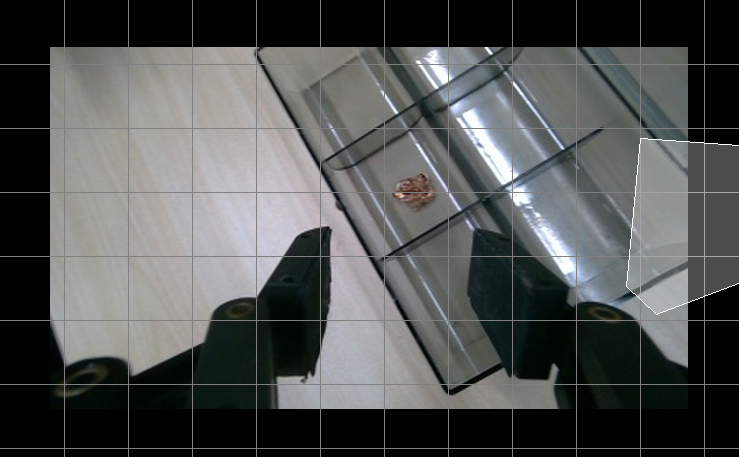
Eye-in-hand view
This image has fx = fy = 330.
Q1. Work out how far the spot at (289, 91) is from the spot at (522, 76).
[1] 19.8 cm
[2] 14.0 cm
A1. 2

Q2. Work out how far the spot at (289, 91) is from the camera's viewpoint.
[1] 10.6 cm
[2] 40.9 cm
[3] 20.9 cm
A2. 3

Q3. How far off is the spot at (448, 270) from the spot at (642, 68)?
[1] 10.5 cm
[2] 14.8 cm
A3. 2

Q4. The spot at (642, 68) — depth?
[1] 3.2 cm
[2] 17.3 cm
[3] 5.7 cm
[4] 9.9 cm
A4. 2

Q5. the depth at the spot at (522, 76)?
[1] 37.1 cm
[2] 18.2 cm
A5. 2

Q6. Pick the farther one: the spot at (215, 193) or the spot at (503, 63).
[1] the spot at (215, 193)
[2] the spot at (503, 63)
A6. 1

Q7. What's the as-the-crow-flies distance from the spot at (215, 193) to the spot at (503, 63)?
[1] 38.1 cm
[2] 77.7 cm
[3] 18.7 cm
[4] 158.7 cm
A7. 3

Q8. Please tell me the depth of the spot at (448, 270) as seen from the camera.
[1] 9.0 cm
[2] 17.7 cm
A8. 2

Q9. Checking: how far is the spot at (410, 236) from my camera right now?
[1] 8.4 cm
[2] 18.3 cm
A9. 2

